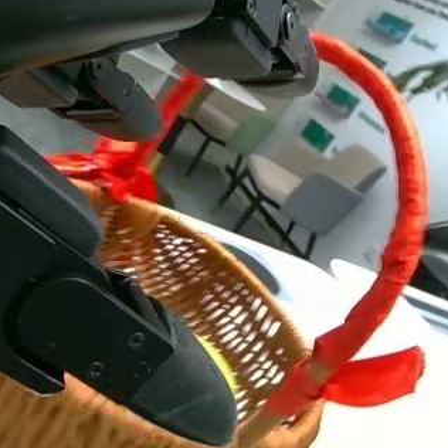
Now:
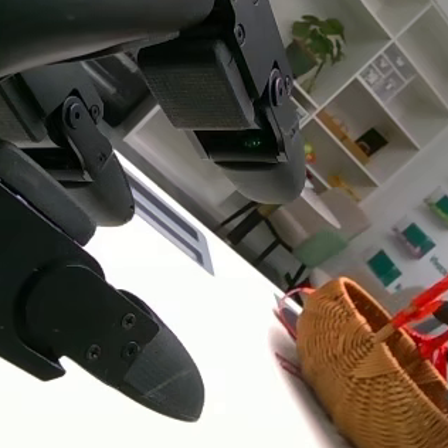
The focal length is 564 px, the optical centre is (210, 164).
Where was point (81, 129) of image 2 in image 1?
moved
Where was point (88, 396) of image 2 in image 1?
out of view
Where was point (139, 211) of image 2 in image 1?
hidden
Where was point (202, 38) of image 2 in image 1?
moved
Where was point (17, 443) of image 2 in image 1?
out of view
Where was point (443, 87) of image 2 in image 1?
out of view
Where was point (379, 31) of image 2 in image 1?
out of view
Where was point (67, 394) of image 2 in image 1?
out of view
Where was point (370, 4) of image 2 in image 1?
out of view
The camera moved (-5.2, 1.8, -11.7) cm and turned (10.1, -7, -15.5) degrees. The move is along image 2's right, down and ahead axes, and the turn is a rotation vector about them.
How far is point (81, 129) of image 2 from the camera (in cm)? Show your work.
Match in image 1: it moved, so can't triangulate
Depth ≈ 15.0 cm
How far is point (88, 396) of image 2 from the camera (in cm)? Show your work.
Match in image 1: out of view, so can't triangulate
Depth ≈ 29.7 cm
